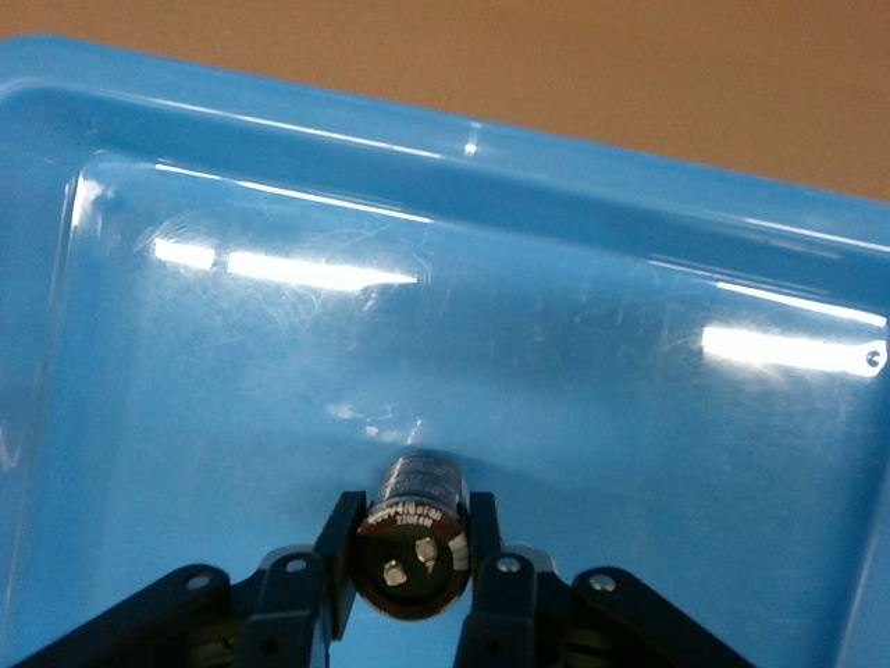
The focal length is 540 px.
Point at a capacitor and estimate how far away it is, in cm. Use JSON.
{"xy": [412, 551], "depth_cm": 13.3}
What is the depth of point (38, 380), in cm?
18.0
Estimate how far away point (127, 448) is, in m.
0.183
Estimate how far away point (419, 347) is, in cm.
17.8
